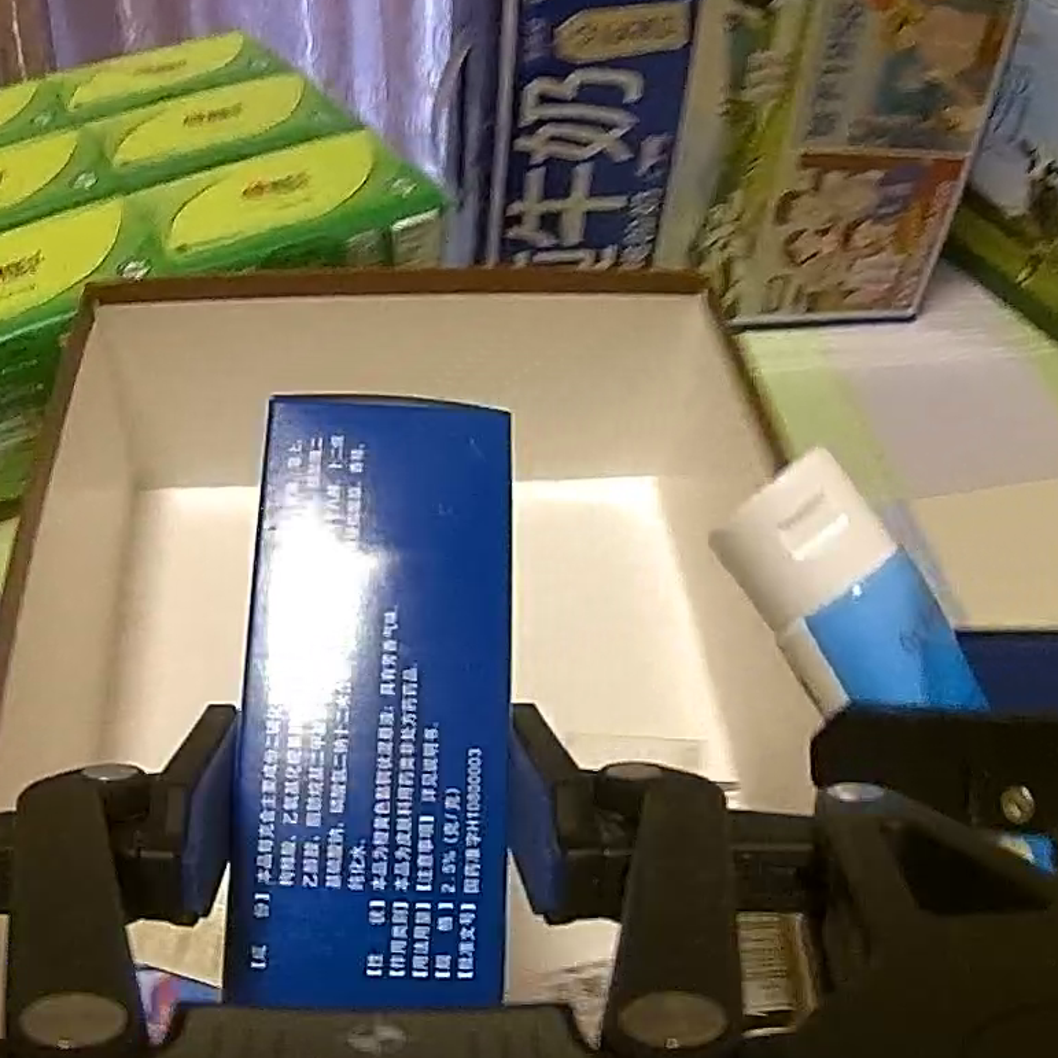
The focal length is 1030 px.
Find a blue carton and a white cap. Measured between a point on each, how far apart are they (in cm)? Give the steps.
Blue carton: pixel (373, 706), depth: about 14.0 cm
White cap: pixel (800, 538), depth: about 15.9 cm
Offset across the image: about 7.4 cm
Depth offset = 15.9 - 14.0 = 1.9 cm
Total distance = sqrt(offset across the image^2 + depth offset^2) = sqrt(7.4^2 + 1.9^2) = 7.6 cm
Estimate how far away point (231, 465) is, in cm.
45.5
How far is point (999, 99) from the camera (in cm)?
51.3
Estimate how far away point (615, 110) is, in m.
0.434
